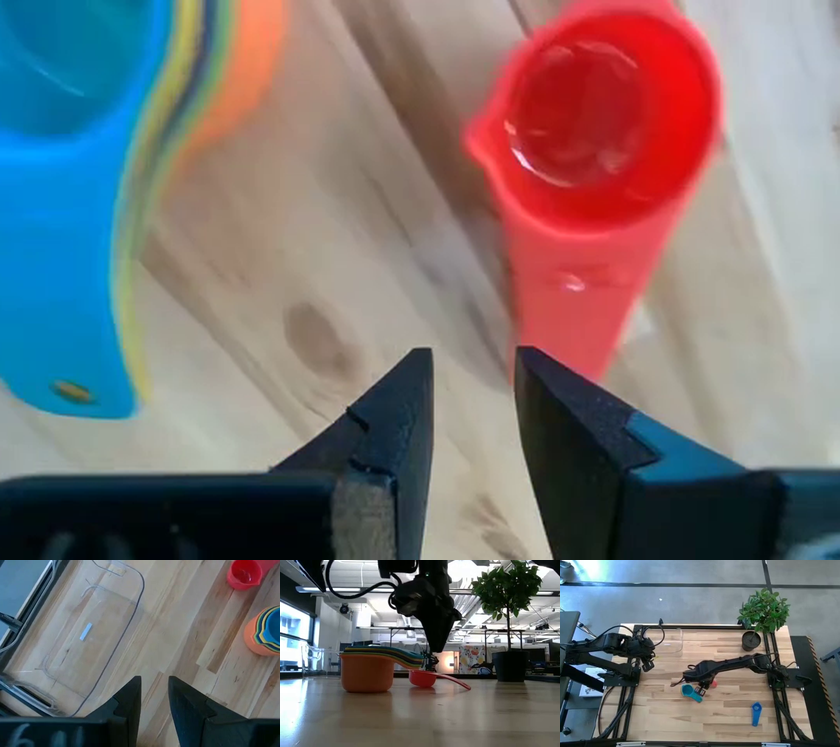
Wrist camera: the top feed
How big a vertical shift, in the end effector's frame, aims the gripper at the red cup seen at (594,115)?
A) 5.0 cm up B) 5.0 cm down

A) 5.0 cm up

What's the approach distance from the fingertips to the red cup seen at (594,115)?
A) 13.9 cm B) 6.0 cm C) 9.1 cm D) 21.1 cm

B) 6.0 cm

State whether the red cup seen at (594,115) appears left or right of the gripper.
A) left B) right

B) right

